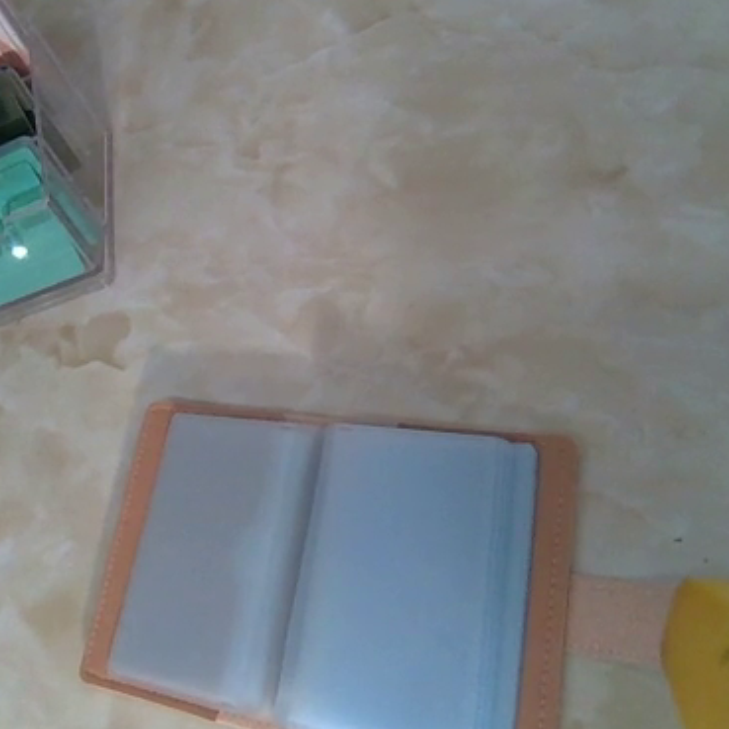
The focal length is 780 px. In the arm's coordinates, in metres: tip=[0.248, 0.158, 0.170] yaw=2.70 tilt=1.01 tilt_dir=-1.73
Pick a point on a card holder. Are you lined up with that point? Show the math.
Card holder: pixel (338, 585)
Where the gripper would land if it went straight down: (509, 689)
Offset right in the image: about -0.048 m
Offset up in the image: about 0.031 m
Image right, in the arm's axes = (cos(yaw), sin(yaw)) = (cos(2.70), sin(2.70)) = (-0.904, 0.427)
Image up, in the arm's axes = (-sin(yaw), cos(yaw)) = (-0.427, -0.904)
Move = offset right * image right + offset up * image up = -0.048 * (-0.904, 0.427) + 0.031 * (-0.427, -0.904) = (0.030, -0.049) m
Target = tip + move = (0.248, 0.158) + (0.030, -0.049) = (0.278, 0.109) m
Distance to move = sqrt(0.030^2 + (-0.049)^2) = 0.057 m
Lined up (within 0.02 m)? 0.057 >= 0.02, so no
